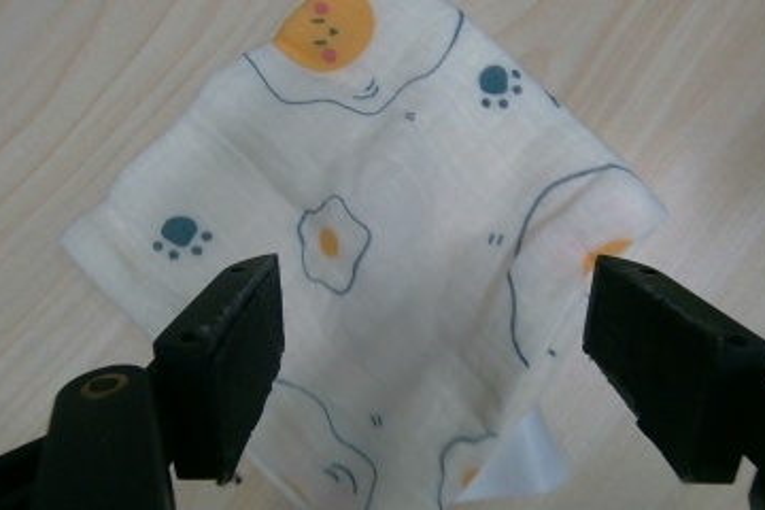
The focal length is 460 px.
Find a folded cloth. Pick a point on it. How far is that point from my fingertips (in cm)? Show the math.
Where the fingertips would meet: at (434, 285), depth ~ 11.4 cm
Folded cloth: at (370, 245), depth ~ 14.6 cm
Ahead = object depth - fingertip depth = 14.6 - 11.4 = 3.2 cm
Right of the fingertips ~ -1.7 cm
Down from the fingertips ~ -1.1 cm
Straight-line distance = sqrt(ahead**2 + right**2 + down**2) = sqrt(3.2**2 + (-1.7)**2 + (-1.1)**2) = 3.8 cm
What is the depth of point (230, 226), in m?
0.15
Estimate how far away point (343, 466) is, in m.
0.14
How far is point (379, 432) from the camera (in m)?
0.14
